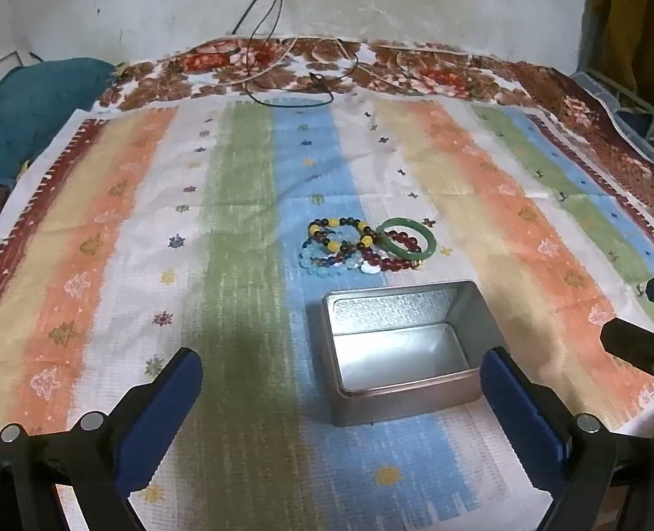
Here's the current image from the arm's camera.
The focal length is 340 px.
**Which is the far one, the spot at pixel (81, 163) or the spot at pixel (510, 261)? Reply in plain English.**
Farther: the spot at pixel (81, 163)

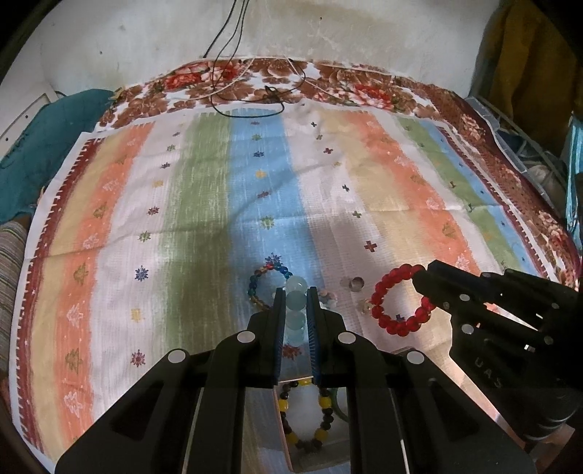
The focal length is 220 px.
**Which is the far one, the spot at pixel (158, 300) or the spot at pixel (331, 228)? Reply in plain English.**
Farther: the spot at pixel (331, 228)

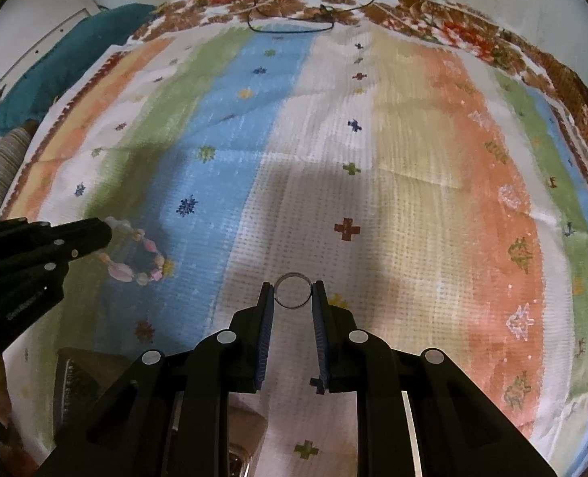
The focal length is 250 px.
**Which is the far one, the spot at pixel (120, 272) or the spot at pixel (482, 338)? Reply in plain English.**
Farther: the spot at pixel (120, 272)

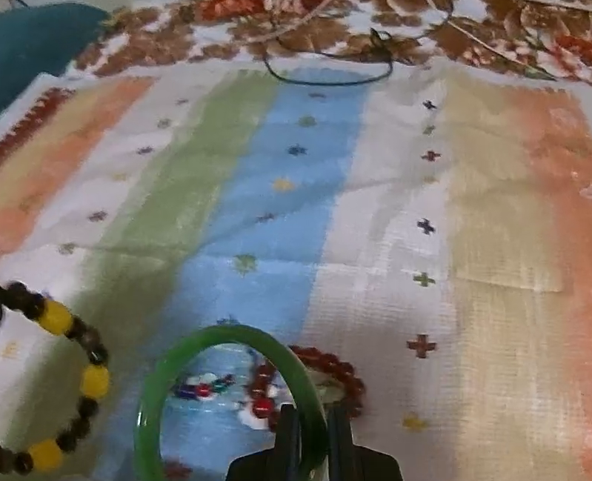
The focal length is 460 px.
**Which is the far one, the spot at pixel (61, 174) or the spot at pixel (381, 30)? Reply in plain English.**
Farther: the spot at pixel (381, 30)

